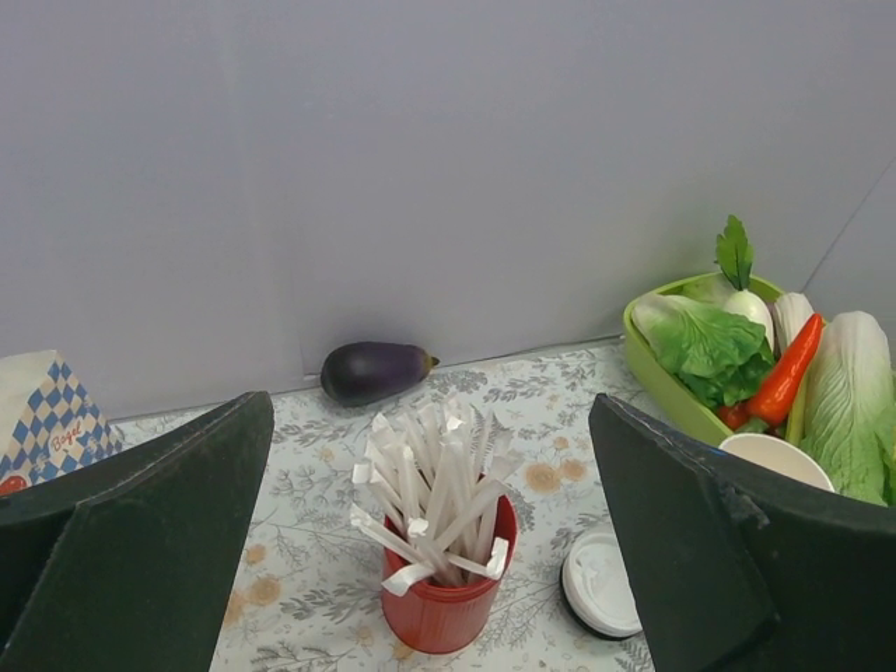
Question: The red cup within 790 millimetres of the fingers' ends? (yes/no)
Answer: Yes.

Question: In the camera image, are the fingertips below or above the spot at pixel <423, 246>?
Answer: Below.

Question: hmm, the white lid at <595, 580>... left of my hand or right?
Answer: Right.

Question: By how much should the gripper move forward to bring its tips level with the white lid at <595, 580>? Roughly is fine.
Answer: About 74 millimetres.

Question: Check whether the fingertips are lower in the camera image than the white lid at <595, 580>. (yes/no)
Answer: No.

